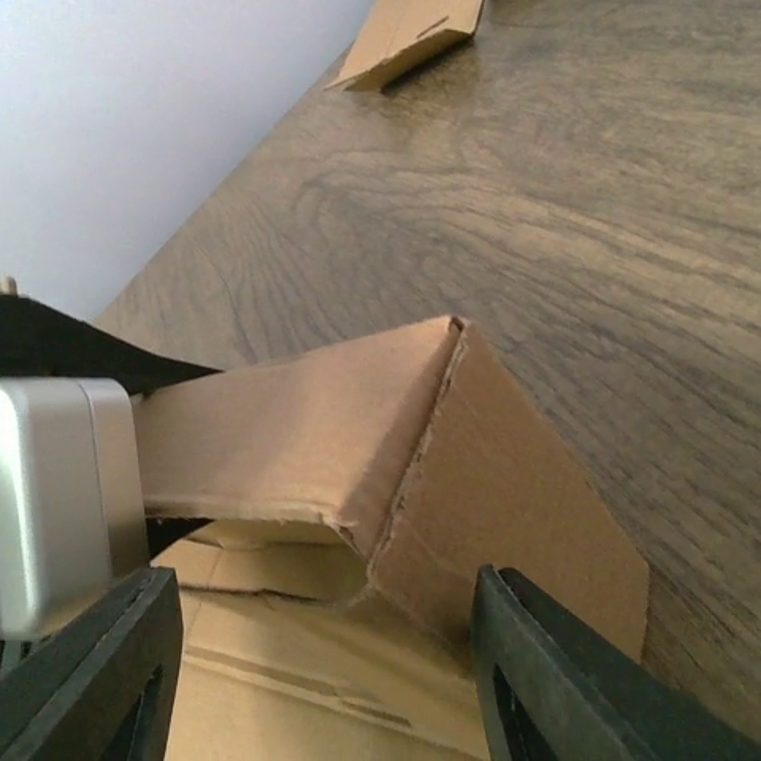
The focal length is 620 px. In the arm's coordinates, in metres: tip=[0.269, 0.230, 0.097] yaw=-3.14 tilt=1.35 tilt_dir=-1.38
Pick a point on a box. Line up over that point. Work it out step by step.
Box: pixel (370, 468)
Going straight down, the gripper lands at: (570, 757)
Gap right in the picture ≈ 0.018 m (measured parallel to the ground, though from here the point appears left of the landing spot)
Gap up in the picture ≈ 0.011 m
Picture right, in the arm's axes = (cos(yaw), sin(yaw)) = (cos(-3.14), sin(-3.14)) = (-1.000, -0.002)
Picture up, in the arm's axes = (-sin(yaw), cos(yaw)) = (0.002, -1.000)
Move = gap right × picture right + gap up × picture up = 0.018 × (-1.000, -0.002) + 0.011 × (0.002, -1.000) = (-0.018, -0.011) m
New position = tip + move = (0.269, 0.230) + (-0.018, -0.011) = (0.251, 0.219) m
Distance to move = √((-0.018)² + (-0.011)²) = 0.021 m
Lined up before the move (within 0.02 m)? 0.021 ≥ 0.02, so no
